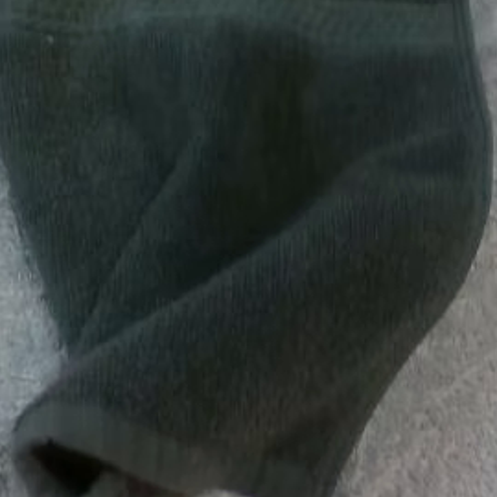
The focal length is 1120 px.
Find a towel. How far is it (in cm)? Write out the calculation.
Location: (232, 96)
Opposite edges: (11, 195), (489, 142)
Span in pixels = √((489 − 11)² + (195 − 142)²) = 481 px
Real span ≈ 15.5 cm
Distance = focal length × real span ÷ span in pixels = 1120 × 15.5 ÷ 481 = 36.1 cm
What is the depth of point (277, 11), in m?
0.381
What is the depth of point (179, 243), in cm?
33.7
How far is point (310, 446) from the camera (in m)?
0.318
